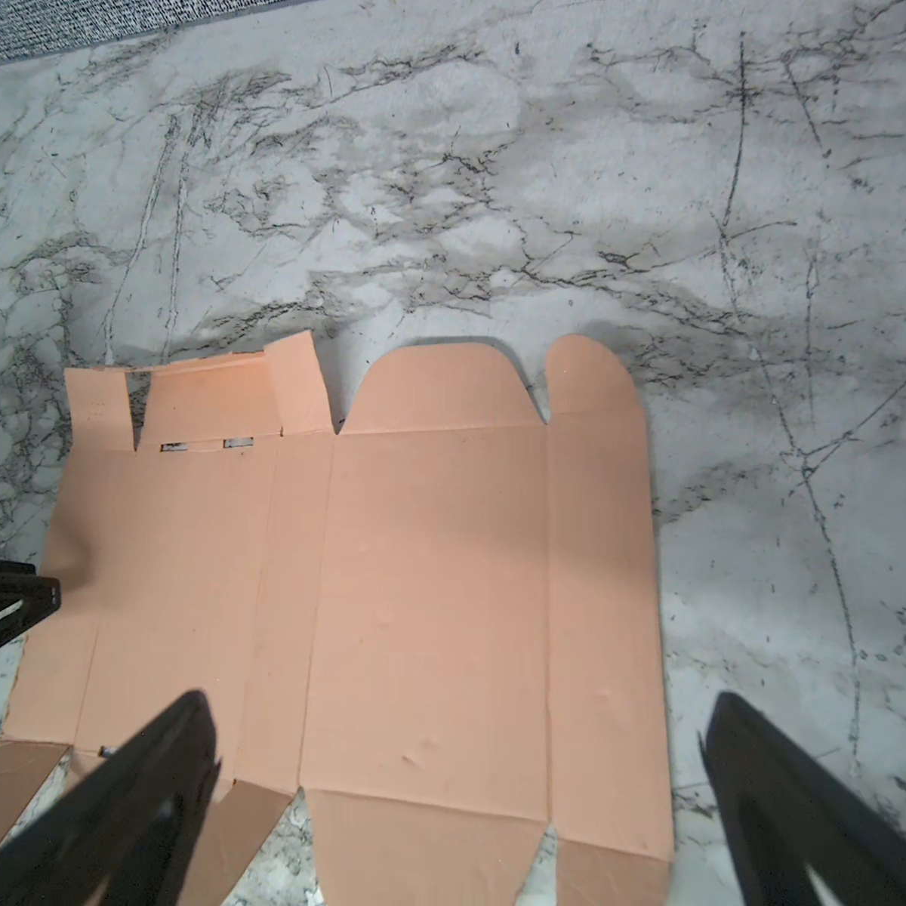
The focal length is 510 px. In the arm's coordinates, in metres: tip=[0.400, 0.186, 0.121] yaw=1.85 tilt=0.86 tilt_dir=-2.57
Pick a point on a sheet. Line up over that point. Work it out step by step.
Sheet: at (389, 589)
Where the gripper would land: (561, 685)
Offset right in the picture ~ -0.073 m
Offset up in the picture ~ 0.033 m
Picture right, in the arm's axes = (cos(yaw), sin(yaw)) = (cos(1.85), sin(1.85)) = (-0.276, 0.961)
Picture up, in the arm's axes = (-sin(yaw), cos(yaw)) = (-0.961, -0.276)
Move = offset right * picture right + offset up * picture up = -0.073 * (-0.276, 0.961) + 0.033 * (-0.961, -0.276) = (-0.012, -0.079) m
New position = tip + move = (0.400, 0.186) + (-0.012, -0.079) = (0.388, 0.107) m
Length of the move = sqrt((-0.012)**2 + (-0.079)**2) = 0.080 m
Lined up before moving (within 0.02 m)? 0.080 >= 0.02, so no
